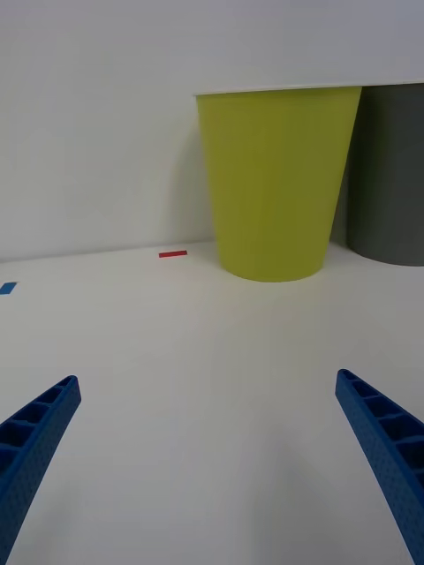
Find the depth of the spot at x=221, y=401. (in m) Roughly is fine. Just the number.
0.29
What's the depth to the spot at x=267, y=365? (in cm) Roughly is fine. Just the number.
33
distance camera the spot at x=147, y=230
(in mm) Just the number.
594
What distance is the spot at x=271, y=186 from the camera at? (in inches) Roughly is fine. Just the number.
16
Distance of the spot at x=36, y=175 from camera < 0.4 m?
no
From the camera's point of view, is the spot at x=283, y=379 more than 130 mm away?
yes
